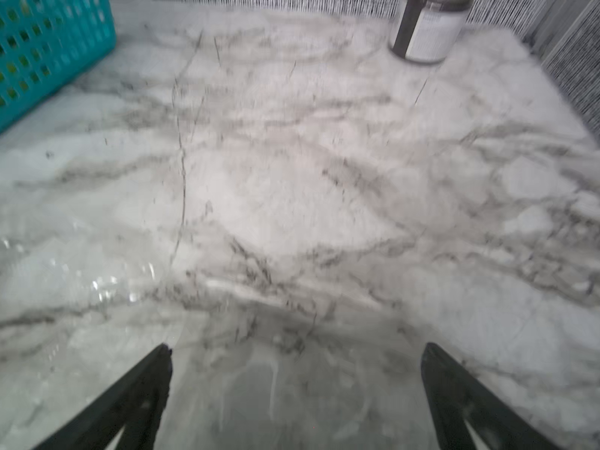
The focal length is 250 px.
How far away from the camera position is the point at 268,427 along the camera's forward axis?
0.113 metres

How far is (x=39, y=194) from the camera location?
16.8 centimetres

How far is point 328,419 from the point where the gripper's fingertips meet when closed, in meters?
0.040

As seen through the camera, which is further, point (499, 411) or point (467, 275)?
point (467, 275)

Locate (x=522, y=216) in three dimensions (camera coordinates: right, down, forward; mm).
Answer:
(155, -6, 178)

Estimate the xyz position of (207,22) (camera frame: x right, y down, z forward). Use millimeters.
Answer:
(-117, -237, 308)

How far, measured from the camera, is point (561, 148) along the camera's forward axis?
0.707ft

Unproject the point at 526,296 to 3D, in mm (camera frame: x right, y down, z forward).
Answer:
(131, 39, 149)

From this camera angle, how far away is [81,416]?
62 mm

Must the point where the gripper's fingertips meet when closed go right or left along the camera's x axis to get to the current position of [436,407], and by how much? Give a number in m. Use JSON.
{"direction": "right", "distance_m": 0.049}

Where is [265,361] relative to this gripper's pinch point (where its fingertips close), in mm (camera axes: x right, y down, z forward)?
(-16, 15, 29)

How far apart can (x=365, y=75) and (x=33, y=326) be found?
12.22 inches

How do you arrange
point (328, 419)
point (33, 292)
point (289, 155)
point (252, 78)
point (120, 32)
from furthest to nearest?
point (120, 32) → point (252, 78) → point (289, 155) → point (33, 292) → point (328, 419)

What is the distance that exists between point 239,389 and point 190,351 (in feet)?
0.098

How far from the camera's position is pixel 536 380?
12.8 centimetres

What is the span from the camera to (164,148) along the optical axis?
0.195m

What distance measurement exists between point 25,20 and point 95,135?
0.088 m

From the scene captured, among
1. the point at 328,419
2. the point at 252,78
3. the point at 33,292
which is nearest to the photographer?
the point at 328,419

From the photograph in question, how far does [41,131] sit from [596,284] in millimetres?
403

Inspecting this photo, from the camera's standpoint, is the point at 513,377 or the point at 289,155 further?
the point at 289,155

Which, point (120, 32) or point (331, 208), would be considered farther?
point (120, 32)

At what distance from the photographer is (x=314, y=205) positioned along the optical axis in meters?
0.175

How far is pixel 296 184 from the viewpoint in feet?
0.601

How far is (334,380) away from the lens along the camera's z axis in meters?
0.123

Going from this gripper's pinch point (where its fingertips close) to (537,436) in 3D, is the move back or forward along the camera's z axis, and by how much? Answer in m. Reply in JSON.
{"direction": "back", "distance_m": 0.034}

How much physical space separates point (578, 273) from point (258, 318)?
0.195m
